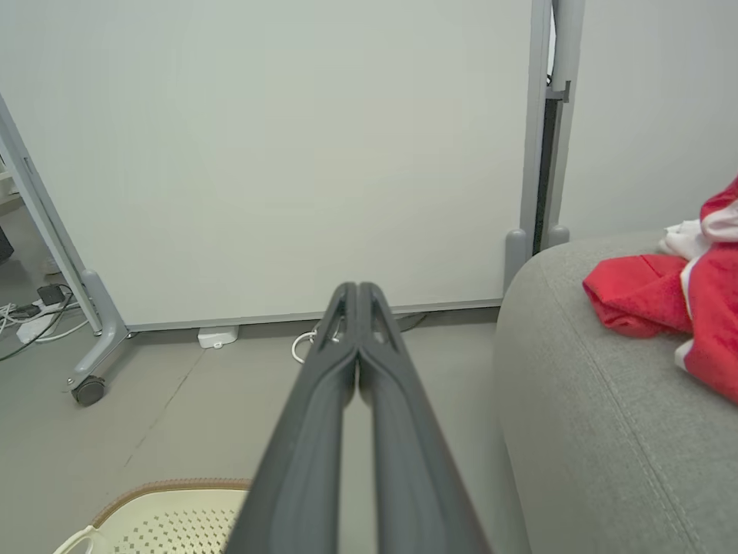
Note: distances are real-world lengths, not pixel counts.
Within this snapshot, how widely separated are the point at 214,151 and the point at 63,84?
29.3 centimetres

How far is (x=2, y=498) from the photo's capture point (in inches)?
24.41

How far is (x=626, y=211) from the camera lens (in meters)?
0.713

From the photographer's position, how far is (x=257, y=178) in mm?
717

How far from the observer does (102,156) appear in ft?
2.325

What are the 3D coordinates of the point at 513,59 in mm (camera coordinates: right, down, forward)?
(231, -349, 598)

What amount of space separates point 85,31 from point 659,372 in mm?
907

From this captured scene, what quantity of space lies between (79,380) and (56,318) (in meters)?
0.495

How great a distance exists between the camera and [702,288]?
0.823 feet

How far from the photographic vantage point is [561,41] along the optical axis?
583mm

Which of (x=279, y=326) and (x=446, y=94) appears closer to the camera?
(x=446, y=94)

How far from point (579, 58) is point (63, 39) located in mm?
865

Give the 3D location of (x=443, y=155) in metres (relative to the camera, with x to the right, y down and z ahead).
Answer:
(0.134, -0.219, 0.680)

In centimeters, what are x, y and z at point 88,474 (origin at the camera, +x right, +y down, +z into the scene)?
(-50.9, 35.9, 65.0)

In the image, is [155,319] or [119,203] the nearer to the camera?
[119,203]

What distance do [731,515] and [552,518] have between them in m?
0.148

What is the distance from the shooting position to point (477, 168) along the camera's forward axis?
2.256 feet

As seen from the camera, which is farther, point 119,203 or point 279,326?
point 279,326

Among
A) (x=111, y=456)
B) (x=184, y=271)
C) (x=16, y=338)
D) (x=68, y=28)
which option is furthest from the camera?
(x=16, y=338)

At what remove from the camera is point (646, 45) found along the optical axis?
57.3 cm

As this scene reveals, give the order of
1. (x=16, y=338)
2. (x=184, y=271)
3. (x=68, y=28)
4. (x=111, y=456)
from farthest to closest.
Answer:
(x=16, y=338) > (x=184, y=271) > (x=111, y=456) > (x=68, y=28)

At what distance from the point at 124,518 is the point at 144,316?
57.1cm

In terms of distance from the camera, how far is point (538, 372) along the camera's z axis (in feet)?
1.192
